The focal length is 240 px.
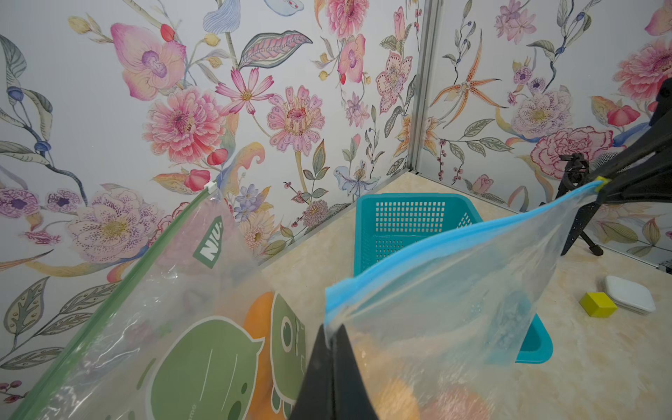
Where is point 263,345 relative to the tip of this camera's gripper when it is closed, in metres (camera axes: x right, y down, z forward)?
(-0.081, 0.103, 0.178)

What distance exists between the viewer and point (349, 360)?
0.243 feet

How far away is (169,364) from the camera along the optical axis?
19.0 cm

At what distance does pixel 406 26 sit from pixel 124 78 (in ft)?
2.165

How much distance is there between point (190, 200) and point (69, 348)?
31.0 cm

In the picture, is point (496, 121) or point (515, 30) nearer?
point (515, 30)

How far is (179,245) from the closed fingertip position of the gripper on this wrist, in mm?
198

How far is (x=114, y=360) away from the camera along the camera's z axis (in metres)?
0.164

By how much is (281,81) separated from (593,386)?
701mm

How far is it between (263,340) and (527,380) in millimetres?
410

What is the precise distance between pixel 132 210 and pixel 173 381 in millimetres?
297

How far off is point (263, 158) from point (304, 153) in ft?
0.356

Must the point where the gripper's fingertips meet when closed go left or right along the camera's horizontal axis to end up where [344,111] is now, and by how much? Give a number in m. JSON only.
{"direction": "right", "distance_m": 0.031}

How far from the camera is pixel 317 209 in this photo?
0.678m

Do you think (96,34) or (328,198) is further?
(328,198)

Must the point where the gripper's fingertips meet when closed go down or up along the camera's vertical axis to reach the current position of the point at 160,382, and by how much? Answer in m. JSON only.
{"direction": "down", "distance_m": 0.077}

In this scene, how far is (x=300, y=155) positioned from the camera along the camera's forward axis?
1.857 ft

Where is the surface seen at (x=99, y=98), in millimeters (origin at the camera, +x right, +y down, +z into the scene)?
(-304, -130, 306)

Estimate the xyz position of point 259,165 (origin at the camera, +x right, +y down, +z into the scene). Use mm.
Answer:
(-156, -78, 503)

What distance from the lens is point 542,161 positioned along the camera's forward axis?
63.4 cm

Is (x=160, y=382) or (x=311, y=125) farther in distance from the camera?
(x=311, y=125)

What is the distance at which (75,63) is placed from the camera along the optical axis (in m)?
0.282

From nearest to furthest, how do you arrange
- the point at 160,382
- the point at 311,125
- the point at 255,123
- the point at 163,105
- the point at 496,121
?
the point at 160,382 < the point at 163,105 < the point at 255,123 < the point at 311,125 < the point at 496,121

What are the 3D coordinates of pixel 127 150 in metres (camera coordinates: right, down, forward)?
(-0.300, -0.074, 0.343)

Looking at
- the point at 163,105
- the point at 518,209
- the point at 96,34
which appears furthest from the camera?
the point at 518,209

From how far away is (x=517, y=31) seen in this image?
0.567 meters

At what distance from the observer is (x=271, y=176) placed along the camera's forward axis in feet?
1.747
